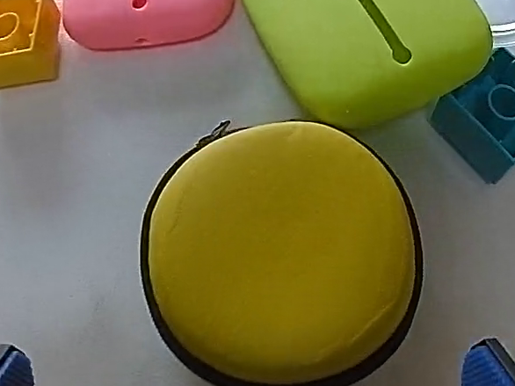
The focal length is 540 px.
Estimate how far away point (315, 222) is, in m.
0.139
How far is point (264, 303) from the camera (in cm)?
13.4
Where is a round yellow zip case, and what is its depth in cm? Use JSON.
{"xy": [279, 236], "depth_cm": 13.8}
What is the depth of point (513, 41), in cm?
15.5
